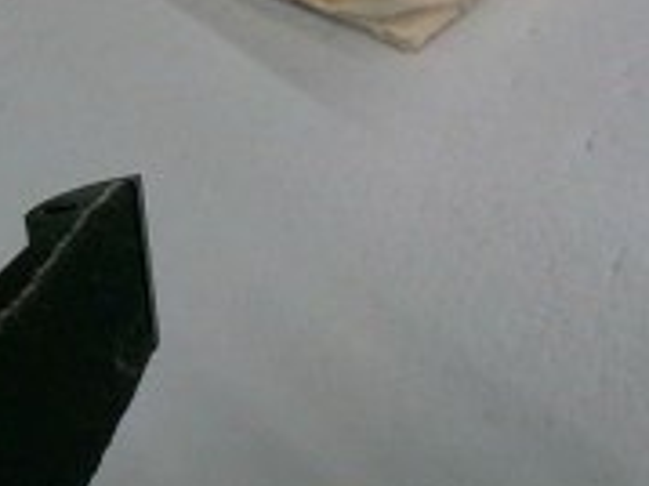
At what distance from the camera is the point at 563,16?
0.206 m

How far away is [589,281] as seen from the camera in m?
0.160

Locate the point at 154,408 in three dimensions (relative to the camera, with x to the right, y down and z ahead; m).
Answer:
(-0.033, 0.033, 0.162)

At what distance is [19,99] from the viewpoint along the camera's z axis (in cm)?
22.3

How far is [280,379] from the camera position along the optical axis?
0.160 meters

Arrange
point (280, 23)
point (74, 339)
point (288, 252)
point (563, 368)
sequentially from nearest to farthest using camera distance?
1. point (74, 339)
2. point (563, 368)
3. point (288, 252)
4. point (280, 23)

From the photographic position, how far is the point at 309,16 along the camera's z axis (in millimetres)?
222

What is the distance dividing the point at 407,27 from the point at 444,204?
0.056m

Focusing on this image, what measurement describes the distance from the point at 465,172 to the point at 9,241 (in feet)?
0.361

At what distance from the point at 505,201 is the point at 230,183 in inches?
2.59

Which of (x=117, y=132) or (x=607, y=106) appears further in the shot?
(x=117, y=132)

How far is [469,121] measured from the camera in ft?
0.622

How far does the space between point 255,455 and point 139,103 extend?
0.105 metres

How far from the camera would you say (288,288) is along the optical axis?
17.2 cm

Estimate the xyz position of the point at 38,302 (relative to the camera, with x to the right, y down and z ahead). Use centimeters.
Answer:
(-2.7, 0.5, 7.6)

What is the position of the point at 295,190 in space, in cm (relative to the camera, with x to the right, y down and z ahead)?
(-0.6, -1.3, 18.7)

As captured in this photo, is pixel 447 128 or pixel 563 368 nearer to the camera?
pixel 563 368

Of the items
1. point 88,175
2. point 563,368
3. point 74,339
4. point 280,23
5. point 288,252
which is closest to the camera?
point 74,339

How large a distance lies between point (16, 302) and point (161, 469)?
8.9 cm

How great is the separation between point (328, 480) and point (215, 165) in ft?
0.276

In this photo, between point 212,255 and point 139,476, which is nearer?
point 139,476

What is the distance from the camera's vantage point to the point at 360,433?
0.151 meters

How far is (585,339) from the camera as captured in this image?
153mm
